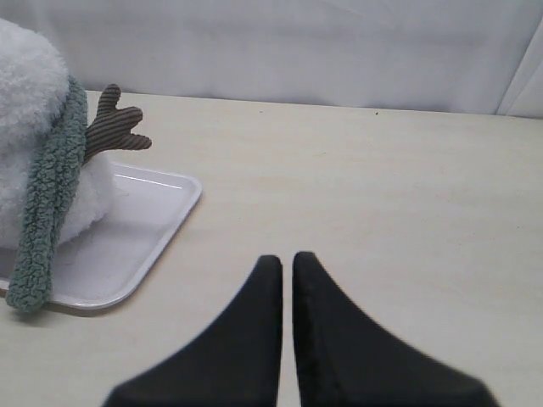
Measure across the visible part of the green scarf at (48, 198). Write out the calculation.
Actual size ≈ 18.6 cm
Endpoints: (21, 310), (77, 82)
Size in the image = √((77 − 21)² + (310 − 82)²) = 235 px
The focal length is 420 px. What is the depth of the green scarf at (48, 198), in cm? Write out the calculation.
Depth = focal length × actual size / size in the image = 420 × 18.6 / 235 = 33.2 cm
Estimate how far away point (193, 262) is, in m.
0.381
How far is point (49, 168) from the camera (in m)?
0.317
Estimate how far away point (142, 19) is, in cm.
63.5
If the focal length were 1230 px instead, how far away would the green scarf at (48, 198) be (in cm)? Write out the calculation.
Depth = focal length × actual size / size in the image = 1230 × 18.6 / 235 = 97.4 cm
